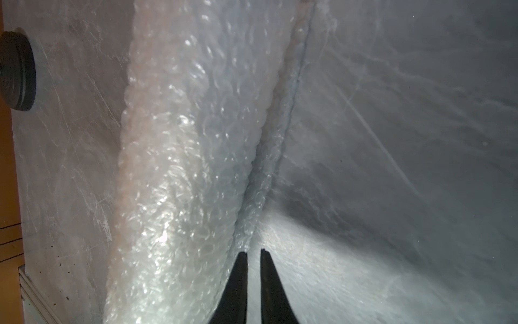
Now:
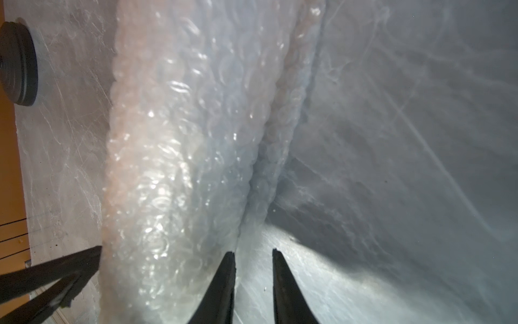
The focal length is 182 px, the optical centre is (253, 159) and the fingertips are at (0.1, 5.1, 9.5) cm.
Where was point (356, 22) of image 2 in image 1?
[313, 31]
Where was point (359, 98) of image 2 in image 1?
[317, 92]
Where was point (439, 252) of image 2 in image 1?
[383, 217]
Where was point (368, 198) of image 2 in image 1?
[328, 176]
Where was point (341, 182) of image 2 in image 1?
[307, 164]
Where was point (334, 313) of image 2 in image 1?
[305, 280]
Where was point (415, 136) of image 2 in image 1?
[360, 122]
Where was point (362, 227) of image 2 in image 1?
[325, 201]
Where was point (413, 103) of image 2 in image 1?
[358, 95]
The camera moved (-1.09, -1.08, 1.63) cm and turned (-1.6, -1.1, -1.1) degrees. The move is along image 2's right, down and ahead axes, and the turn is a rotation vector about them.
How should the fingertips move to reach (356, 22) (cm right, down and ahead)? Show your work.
In image 1: (313, 31)
Lens distortion: small
Corrected for the turn = (313, 31) rotated by (1.6, 1.1, 1.1) degrees = (321, 24)
Disparity in x = 321 - 356 = -35 px
Pixels from centre = 321 - 253 = 68 px
Depth = (focal length * move right - pixels from centre * move ahead) / disparity = (182 * (-1.09) - 68 * 1.63) / (-35) = (-198.38 - 110.84) / (-35) = -309.22 / (-35) = 8.8 cm
Right of the camera ≈ 5.0 cm
Down from the camera ≈ -6.2 cm
From the fingertips = (right, down, depth) - fingertips = (5.0, -6.2, 8.8) - (0.1, 5.1, 9.5) = (4.9, -11.3, -0.7) cm
Is that point where the fingertips would close? no
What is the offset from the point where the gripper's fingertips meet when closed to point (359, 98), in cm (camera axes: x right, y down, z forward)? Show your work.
In image 1: (317, 92)
Lens distortion: small
Corrected for the turn = (317, 92) rotated by (1.6, 1.1, 1.1) degrees = (323, 87)
Disparity in x = 323 - 359 = -36 px
Pixels from centre = 323 - 253 = 70 px
Depth = (focal length * move right - pixels from centre * move ahead) / disparity = (182 * (-1.09) - 70 * 1.63) / (-36) = (-198.38 - 114.1) / (-36) = -312.48 / (-36) = 8.7 cm
Right of the camera ≈ 5.1 cm
Down from the camera ≈ -2.7 cm
From the fingertips = (right, down, depth) - fingertips = (5.1, -2.7, 8.7) - (0.1, 5.1, 9.5) = (5.0, -7.8, -0.8) cm
Is that point where the fingertips would close? no
